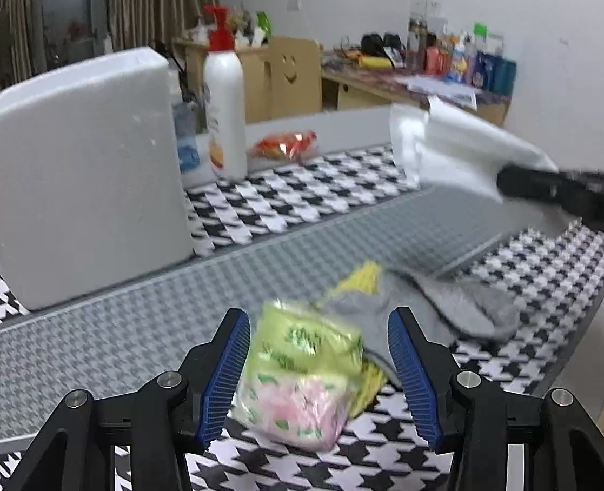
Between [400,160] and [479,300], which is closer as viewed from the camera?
[400,160]

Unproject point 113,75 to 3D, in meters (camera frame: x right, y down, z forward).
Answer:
(-0.114, -0.099, 0.157)

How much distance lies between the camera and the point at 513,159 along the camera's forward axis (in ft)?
0.51

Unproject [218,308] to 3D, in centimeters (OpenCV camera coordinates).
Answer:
(-6.1, 4.6, 23.3)

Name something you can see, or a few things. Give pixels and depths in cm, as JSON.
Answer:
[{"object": "houndstooth tablecloth", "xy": [316, 199], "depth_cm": 34.8}, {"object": "white foam box", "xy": [72, 177], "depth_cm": 17.7}, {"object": "tissue", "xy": [451, 156], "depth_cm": 16.3}, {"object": "grey sock", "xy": [451, 307], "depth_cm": 21.2}]

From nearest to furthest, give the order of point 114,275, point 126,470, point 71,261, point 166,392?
point 166,392
point 126,470
point 71,261
point 114,275

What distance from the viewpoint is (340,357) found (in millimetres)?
167

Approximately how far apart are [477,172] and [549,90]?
1.13 m

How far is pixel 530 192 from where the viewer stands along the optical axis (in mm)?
149

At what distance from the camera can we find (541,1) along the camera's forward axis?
0.69 metres

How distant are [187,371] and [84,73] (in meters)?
0.33

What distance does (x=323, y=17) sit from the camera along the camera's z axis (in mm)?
1677

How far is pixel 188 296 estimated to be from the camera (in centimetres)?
24.1

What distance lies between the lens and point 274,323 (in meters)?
0.17

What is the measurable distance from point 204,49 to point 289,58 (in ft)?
4.62

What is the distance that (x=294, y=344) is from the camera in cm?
16.6

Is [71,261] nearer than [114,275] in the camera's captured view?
Yes

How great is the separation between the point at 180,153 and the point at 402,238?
0.28 meters
